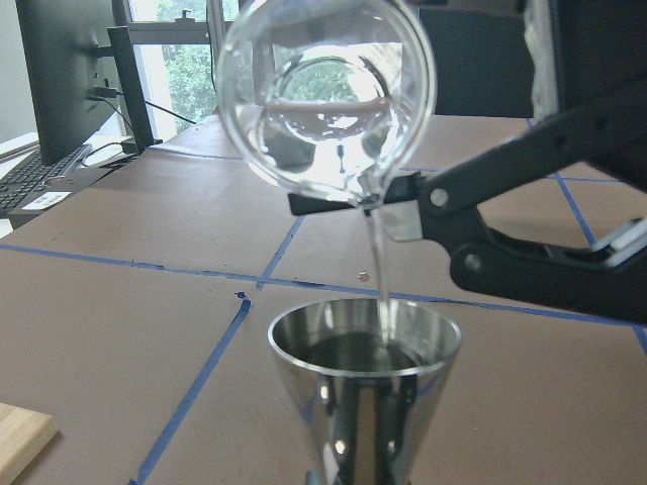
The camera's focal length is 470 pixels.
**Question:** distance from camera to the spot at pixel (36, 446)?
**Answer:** 35.3 centimeters

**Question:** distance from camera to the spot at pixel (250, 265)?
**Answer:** 59.0 centimeters

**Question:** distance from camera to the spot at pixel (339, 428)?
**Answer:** 18.1 centimeters

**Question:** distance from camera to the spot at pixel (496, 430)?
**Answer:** 36.8 centimeters

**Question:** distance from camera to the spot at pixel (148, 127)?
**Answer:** 107.1 centimeters

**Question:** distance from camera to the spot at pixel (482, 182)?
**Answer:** 12.3 centimeters

